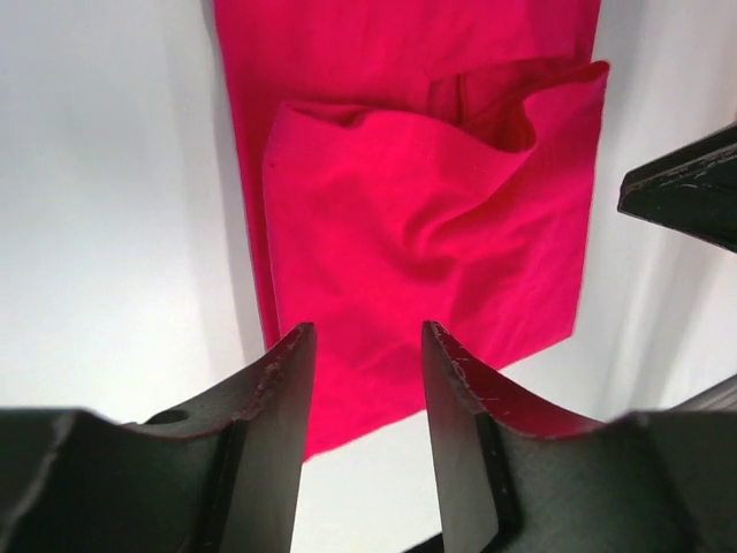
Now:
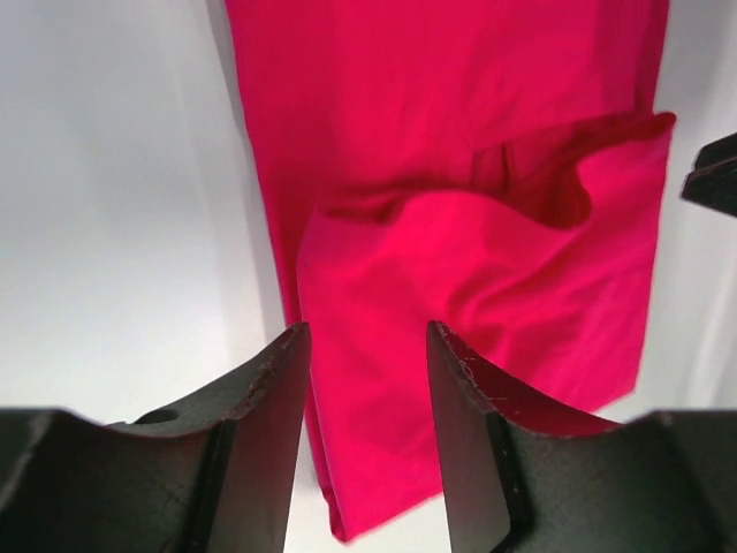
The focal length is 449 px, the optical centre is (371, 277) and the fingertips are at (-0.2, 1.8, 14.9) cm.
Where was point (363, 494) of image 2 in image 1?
[320, 408]
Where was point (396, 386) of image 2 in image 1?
[355, 304]
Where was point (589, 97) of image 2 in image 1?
[534, 38]
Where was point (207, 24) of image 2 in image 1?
out of view
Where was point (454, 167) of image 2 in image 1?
[412, 95]
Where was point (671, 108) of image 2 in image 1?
[606, 58]
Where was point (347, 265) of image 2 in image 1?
[311, 172]
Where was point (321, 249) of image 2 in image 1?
[287, 151]
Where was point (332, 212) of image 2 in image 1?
[299, 111]
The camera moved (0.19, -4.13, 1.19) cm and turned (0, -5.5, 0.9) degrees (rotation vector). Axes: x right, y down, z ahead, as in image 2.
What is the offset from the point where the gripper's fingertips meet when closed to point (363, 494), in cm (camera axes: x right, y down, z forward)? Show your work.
In image 1: (320, 408)
Lens distortion: small
Without the rotation = (320, 408) rotated by (0, 5.5, -0.9) degrees = (365, 408)
Shift in y = 408 - 494 = -86 px
Pixels from centre = 408 - 277 = 131 px
Depth = (focal length · move down - pixels from centre · move ahead) / shift = (449 · (-4.13) - 131 · 1.19) / (-86) = (-1854.37 - 155.89) / (-86) = -2010.26 / (-86) = 23.4 cm
Right of the camera = (x - centre x) · depth / focal length = (363 - 371) · 23.4 / 449 = -0.4 cm
Down from the camera = (y - centre y) · depth / focal length = (494 - 277) · 23.4 / 449 = 11.3 cm
Offset = (right, down, depth) - fingertips = (-0.4, 11.3, 23.4) - (-0.2, 1.8, 14.9) = (-0.2, 9.5, 8.5) cm
Is that point where the fingertips would close? no
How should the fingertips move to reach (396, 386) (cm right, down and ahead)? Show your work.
In image 1: (355, 304)
Lens distortion: small
Without the rotation = (355, 304) rotated by (0, 5.5, -0.9) degrees = (399, 304)
Shift in y = 304 - 386 = -82 px
Pixels from centre = 304 - 277 = 27 px
Depth = (focal length · move down - pixels from centre · move ahead) / shift = (449 · (-4.13) - 27 · 1.19) / (-82) = (-1854.37 - 32.13) / (-82) = -1886.5 / (-82) = 23.0 cm
Right of the camera = (x - centre x) · depth / focal length = (396 - 371) · 23.0 / 449 = 1.3 cm
Down from the camera = (y - centre y) · depth / focal length = (386 - 277) · 23.0 / 449 = 5.6 cm
Offset = (right, down, depth) - fingertips = (1.3, 5.6, 23.0) - (-0.2, 1.8, 14.9) = (1.5, 3.8, 8.1) cm
Is that point where the fingertips would close? no
